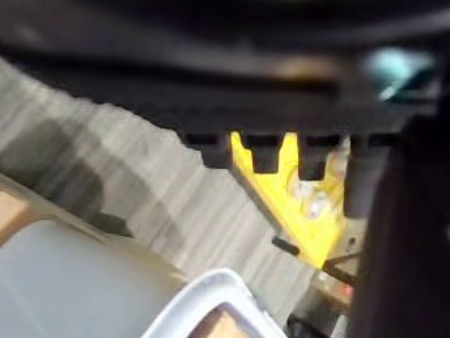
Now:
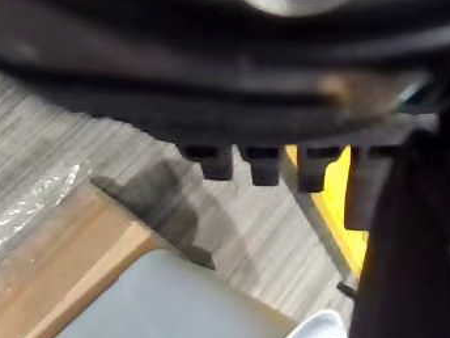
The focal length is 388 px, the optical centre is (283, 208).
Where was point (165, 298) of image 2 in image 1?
[41, 273]
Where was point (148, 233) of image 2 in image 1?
[26, 204]
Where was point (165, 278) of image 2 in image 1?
[41, 251]
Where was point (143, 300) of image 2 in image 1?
[16, 279]
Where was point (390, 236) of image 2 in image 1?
on the gripper
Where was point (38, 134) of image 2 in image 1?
out of view
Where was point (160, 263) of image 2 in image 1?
[41, 236]
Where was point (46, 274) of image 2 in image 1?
out of view
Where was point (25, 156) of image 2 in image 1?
out of view
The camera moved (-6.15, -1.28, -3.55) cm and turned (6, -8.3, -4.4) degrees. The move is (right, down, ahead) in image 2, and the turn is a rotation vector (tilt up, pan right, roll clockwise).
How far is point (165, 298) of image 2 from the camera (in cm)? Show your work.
Same point in image 1: (41, 273)
Lens distortion: small
Corrected for the turn = (41, 273) rotated by (-6, 8.3, 4.4) degrees = (104, 293)
Shift in x = 104 - 165 = -61 px
Pixels from centre = 104 - 283 = -179 px
Depth = (focal length × move right - pixels from centre × move ahead) / shift = (388 × (-6.15) - (-179) × (-3.55)) / (-61) = (-2386.2 - 635.45) / (-61) = -3021.65 / (-61) = 49.5 cm
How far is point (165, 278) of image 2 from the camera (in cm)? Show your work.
Same point in image 1: (41, 251)
Lens distortion: small
Corrected for the turn = (41, 251) rotated by (-6, 8.3, 4.4) degrees = (106, 272)
Shift in x = 106 - 165 = -59 px
Pixels from centre = 106 - 283 = -177 px
Depth = (focal length × move right - pixels from centre × move ahead) / shift = (388 × (-6.15) - (-177) × (-3.55)) / (-59) = (-2386.2 - 628.35) / (-59) = -3014.55 / (-59) = 51.1 cm
